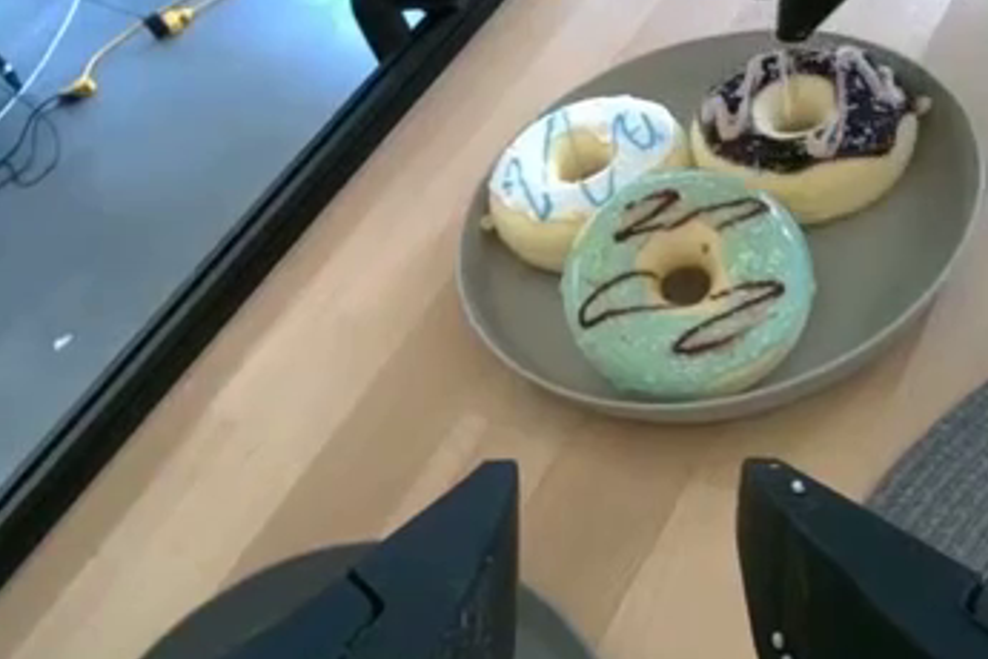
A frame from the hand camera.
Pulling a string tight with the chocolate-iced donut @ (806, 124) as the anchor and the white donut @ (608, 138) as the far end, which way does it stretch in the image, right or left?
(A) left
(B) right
(A) left
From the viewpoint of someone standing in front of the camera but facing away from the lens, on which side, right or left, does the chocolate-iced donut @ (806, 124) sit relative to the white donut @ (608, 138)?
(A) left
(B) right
(B) right
